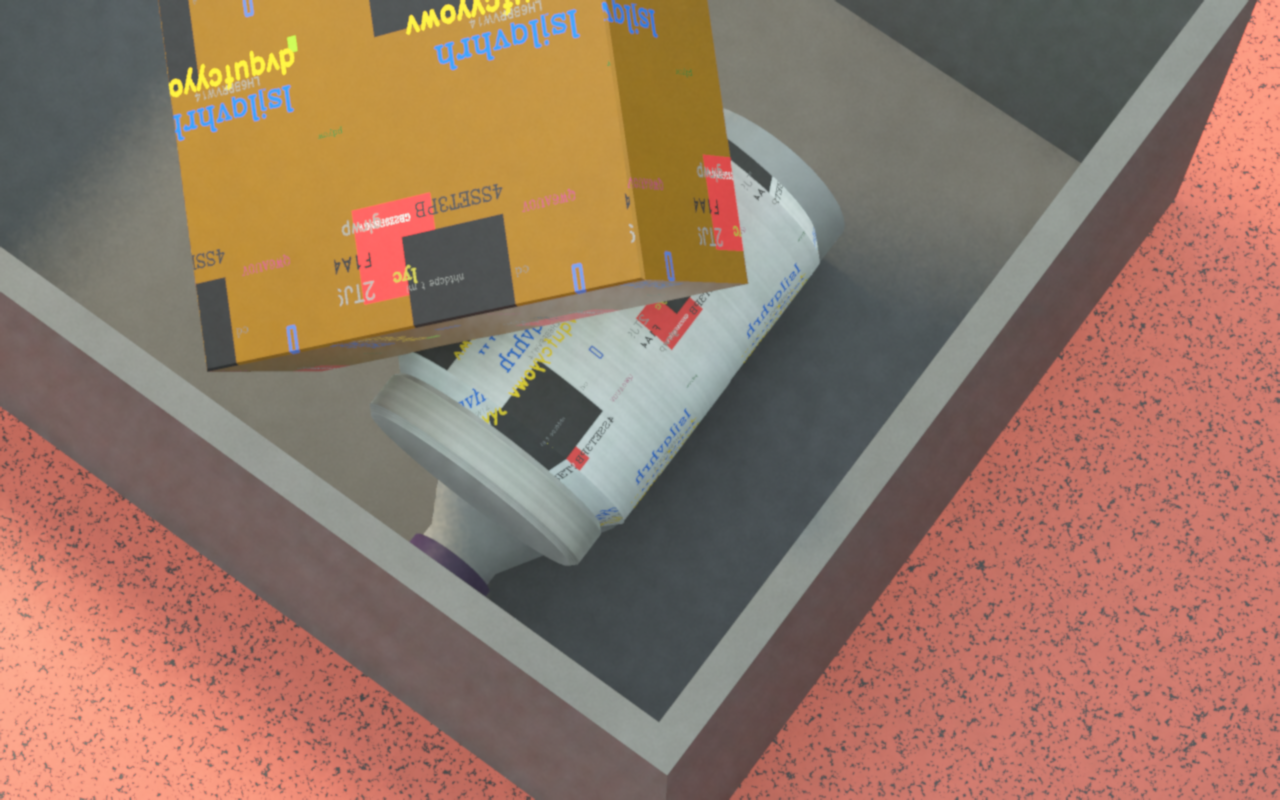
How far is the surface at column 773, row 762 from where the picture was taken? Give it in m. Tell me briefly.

Somewhere near 1.047 m.

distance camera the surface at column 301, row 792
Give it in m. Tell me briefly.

Around 1.043 m.

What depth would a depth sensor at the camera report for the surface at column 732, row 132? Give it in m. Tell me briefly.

1.044 m.

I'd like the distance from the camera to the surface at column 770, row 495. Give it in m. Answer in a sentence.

It's about 1.074 m away.

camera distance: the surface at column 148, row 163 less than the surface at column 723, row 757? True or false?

False.

